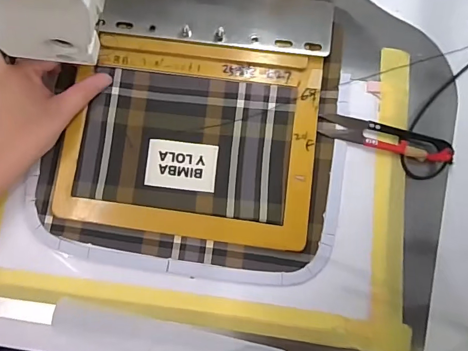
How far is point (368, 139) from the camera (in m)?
0.318
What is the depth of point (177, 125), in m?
0.330
